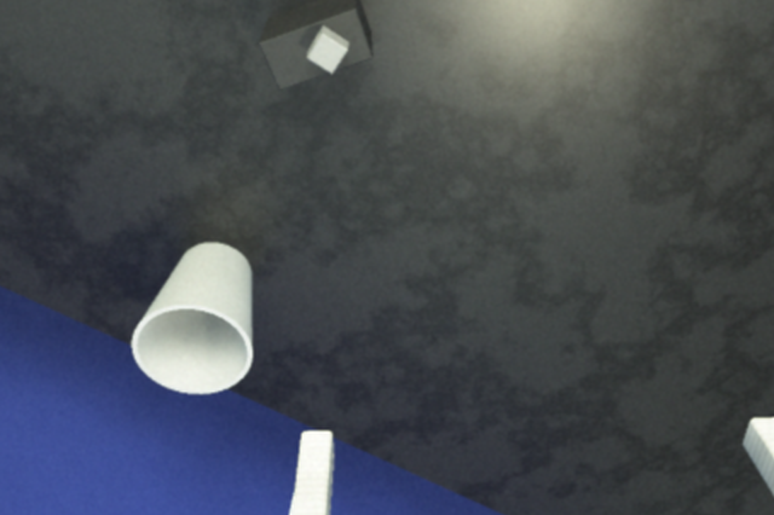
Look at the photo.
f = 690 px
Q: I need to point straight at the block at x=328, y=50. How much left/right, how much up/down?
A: 60 millimetres left and 4 millimetres up
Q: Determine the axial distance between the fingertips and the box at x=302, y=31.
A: around 308 millimetres
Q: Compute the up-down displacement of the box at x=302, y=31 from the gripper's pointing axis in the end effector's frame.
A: 10 millimetres up
